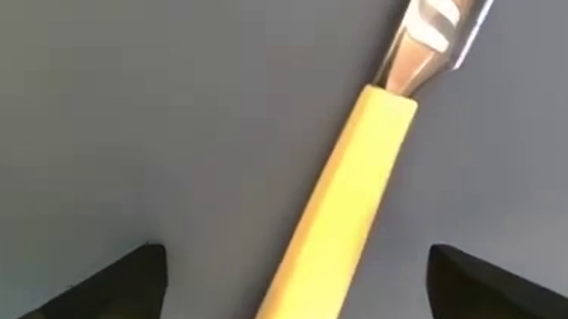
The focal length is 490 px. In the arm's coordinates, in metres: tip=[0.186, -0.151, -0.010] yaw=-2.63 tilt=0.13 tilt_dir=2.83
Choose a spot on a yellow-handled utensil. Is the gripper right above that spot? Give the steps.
Yellow-handled utensil: pixel (316, 260)
Where the gripper would land: (291, 279)
Error right in the image: about 0.003 m
Error up in the image: about 0.011 m
Image right, in the arm's axes = (cos(yaw), sin(yaw)) = (cos(-2.63), sin(-2.63)) = (-0.872, -0.490)
Image up, in the arm's axes = (-sin(yaw), cos(yaw)) = (0.490, -0.872)
Move = error right * image right + error up * image up = 0.003 * (-0.872, -0.490) + 0.011 * (0.490, -0.872) = (0.003, -0.011) m
Goal = tip + move = (0.186, -0.151) + (0.003, -0.011) = (0.189, -0.162) m
Distance to move = sqrt(0.003^2 + (-0.011)^2) = 0.011 m
Lined up (within 0.02 m)? 0.011 < 0.02, so yes
